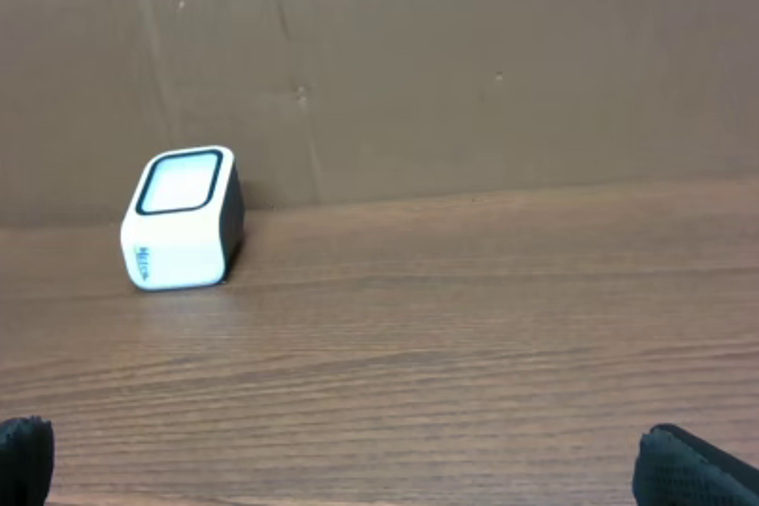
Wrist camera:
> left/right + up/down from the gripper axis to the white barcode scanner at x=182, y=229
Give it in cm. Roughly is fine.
14 left; 14 down
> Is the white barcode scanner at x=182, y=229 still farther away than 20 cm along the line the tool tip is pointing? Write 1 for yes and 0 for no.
1
